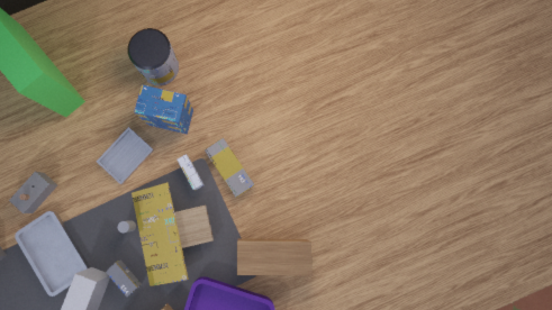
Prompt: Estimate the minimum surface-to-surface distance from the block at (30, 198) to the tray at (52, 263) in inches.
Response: 0.6

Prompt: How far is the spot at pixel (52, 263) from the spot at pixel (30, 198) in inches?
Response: 4.9

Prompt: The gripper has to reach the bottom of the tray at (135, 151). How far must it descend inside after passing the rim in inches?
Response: 0.3

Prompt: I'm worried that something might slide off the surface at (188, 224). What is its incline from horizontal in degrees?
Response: 0

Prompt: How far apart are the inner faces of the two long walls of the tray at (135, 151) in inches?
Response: 2.2

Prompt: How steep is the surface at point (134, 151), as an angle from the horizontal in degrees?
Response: 0

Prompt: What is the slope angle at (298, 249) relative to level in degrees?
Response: 0

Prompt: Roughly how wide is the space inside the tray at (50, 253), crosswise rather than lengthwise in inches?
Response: 2.7

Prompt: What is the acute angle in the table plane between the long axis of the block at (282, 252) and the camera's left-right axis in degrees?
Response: 0

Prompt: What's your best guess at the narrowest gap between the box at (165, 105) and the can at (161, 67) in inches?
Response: 1.2

